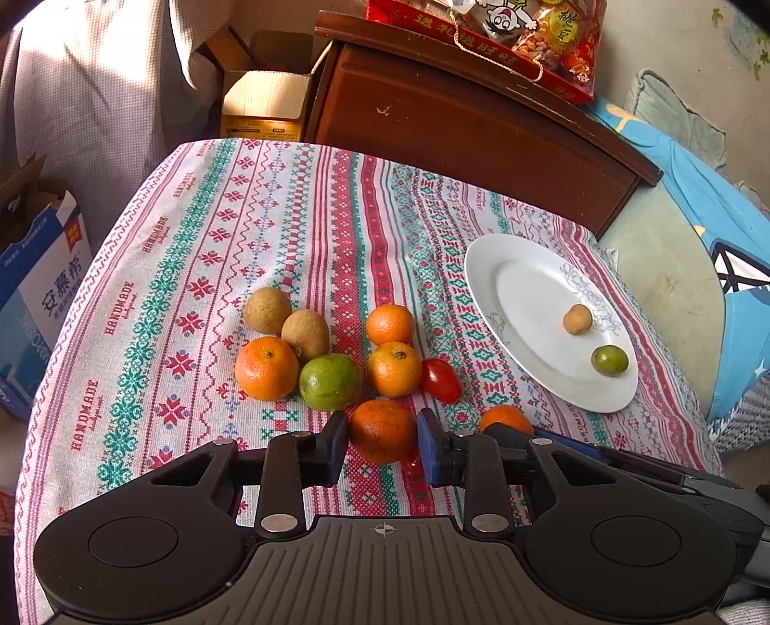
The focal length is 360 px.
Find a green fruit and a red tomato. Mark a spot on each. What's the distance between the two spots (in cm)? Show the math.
Green fruit: pixel (328, 382), depth ≈ 17.0 cm
Red tomato: pixel (441, 380), depth ≈ 20.5 cm
Gap in the image plane ≈ 5.9 cm
Depth gap = 20.5 − 17.0 = 3.5 cm
Straight-line distance = √(gap in the image plane² + depth gap²) = √(5.9² + 3.5²) = 6.9 cm
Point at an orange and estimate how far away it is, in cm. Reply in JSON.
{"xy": [383, 440], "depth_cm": 13.8}
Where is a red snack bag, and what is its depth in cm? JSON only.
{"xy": [505, 34], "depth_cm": 39.1}
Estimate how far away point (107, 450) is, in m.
0.126
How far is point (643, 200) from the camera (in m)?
0.413
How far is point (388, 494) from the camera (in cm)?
16.6
